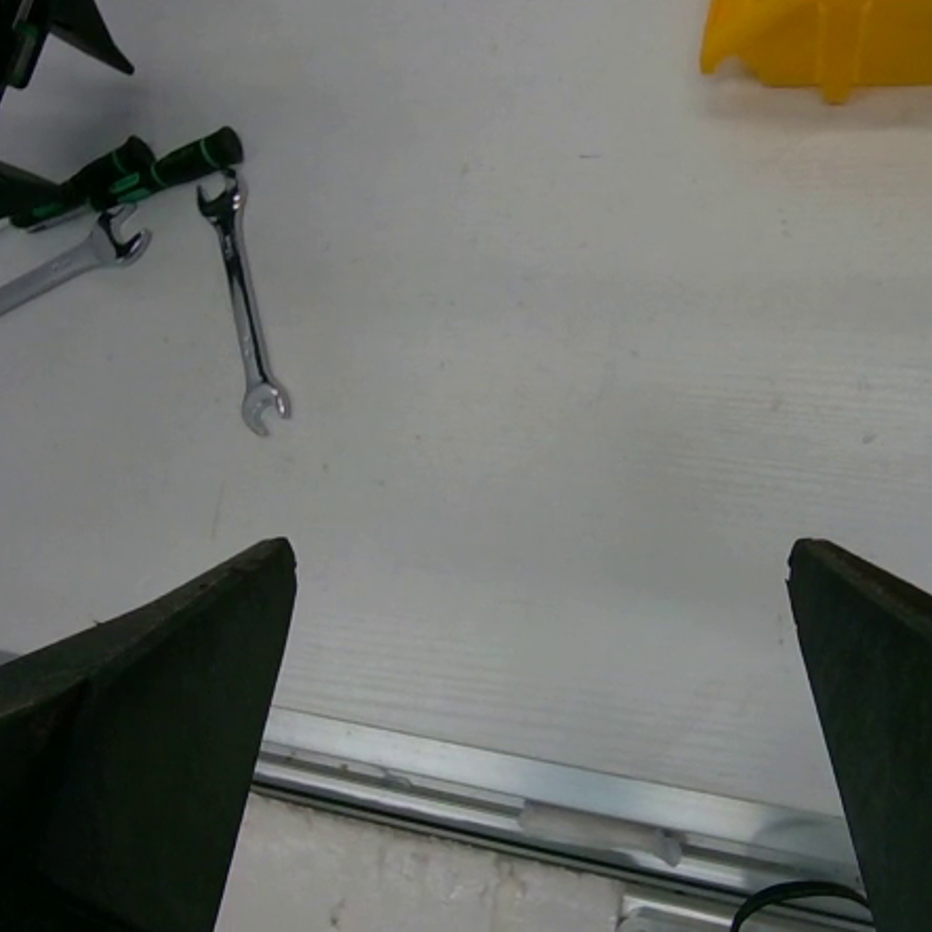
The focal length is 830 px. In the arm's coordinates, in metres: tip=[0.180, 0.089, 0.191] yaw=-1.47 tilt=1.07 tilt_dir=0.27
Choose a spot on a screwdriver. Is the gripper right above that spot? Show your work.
Screwdriver: pixel (139, 169)
Going straight down, the gripper lands at: (689, 582)
Error right in the picture ≈ -0.284 m
Error up in the picture ≈ 0.224 m
Picture right, in the arm's axes = (cos(yaw), sin(yaw)) = (cos(-1.47), sin(-1.47)) = (0.101, -0.995)
Picture up, in the arm's axes = (-sin(yaw), cos(yaw)) = (0.995, 0.101)
Move = error right × picture right + error up × picture up = -0.284 × (0.101, -0.995) + 0.224 × (0.995, 0.101) = (0.194, 0.305) m
Target = tip + move = (0.180, 0.089) + (0.194, 0.305) = (0.374, 0.394) m
Distance to move = √(0.194² + 0.305²) = 0.361 m
Lined up (within 0.02 m)? 0.361 ≥ 0.02, so no
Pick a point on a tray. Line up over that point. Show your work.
Tray: pixel (876, 30)
Going straight down, the gripper lands at: (689, 582)
Error right in the picture ≈ 0.086 m
Error up in the picture ≈ 0.200 m
Picture right, in the arm's axes = (cos(yaw), sin(yaw)) = (cos(-1.47), sin(-1.47)) = (0.101, -0.995)
Picture up, in the arm's axes = (-sin(yaw), cos(yaw)) = (0.995, 0.101)
Move = error right × picture right + error up × picture up = 0.086 × (0.101, -0.995) + 0.200 × (0.995, 0.101) = (0.208, -0.065) m
Target = tip + move = (0.180, 0.089) + (0.208, -0.065) = (0.388, 0.024) m
Distance to move = √(0.208² + (-0.065)²) = 0.218 m
Lined up to begin with (within 0.02 m)? 0.218 ≥ 0.02, so no
